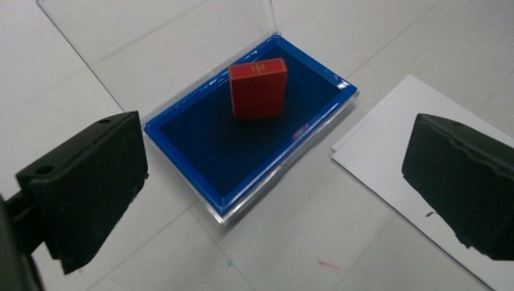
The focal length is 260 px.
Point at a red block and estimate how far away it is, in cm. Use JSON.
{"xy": [260, 76], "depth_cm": 14.6}
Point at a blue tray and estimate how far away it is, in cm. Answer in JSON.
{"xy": [229, 154], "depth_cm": 16.9}
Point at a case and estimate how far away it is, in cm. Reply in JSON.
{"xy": [158, 46], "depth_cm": 23.4}
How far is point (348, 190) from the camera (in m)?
0.172
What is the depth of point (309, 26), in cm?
24.9
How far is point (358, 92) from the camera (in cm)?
19.4
